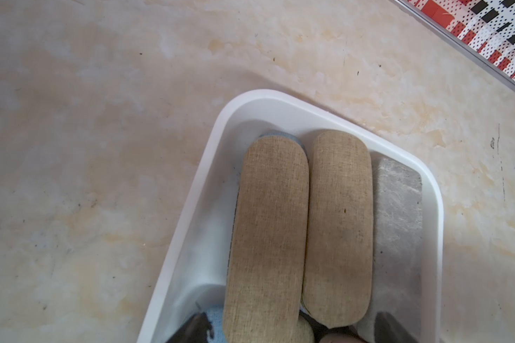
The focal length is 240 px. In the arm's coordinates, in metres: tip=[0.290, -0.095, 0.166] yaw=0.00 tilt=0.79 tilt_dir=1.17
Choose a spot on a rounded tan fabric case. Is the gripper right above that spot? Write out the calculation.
Rounded tan fabric case: at (266, 262)
Spot straight below the gripper: (246, 295)
Gap right in the image ≈ 0.013 m
Gap up in the image ≈ 0.021 m
Image right, in the arm's axes = (cos(yaw), sin(yaw)) = (cos(0.00), sin(0.00)) = (1.000, 0.000)
Image up, in the arm's axes = (-sin(yaw), cos(yaw)) = (0.000, 1.000)
Move = gap right · image right + gap up · image up = 0.013 · (1.000, 0.000) + 0.021 · (0.000, 1.000) = (0.013, 0.021) m
Goal = tip + move = (0.290, -0.095) + (0.013, 0.021) = (0.303, -0.074) m
Distance to move = √(0.013² + 0.021²) = 0.025 m
Lined up (within 0.02 m)? 0.025 ≥ 0.02, so no
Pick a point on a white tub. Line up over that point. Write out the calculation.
White tub: at (191, 280)
Spot straight below the gripper: (246, 295)
Gap right in the image ≈ -0.038 m
Gap up in the image ≈ 0.005 m
Image right, in the arm's axes = (cos(yaw), sin(yaw)) = (cos(0.00), sin(0.00)) = (1.000, 0.000)
Image up, in the arm's axes = (-sin(yaw), cos(yaw)) = (0.000, 1.000)
Move = gap right · image right + gap up · image up = -0.038 · (1.000, 0.000) + 0.005 · (0.000, 1.000) = (-0.038, 0.005) m
Goal = tip + move = (0.290, -0.095) + (-0.038, 0.005) = (0.252, -0.090) m
Distance to move = √((-0.038)² + 0.005²) = 0.038 m
Lined up before moving (within 0.02 m)? 0.038 ≥ 0.02, so no
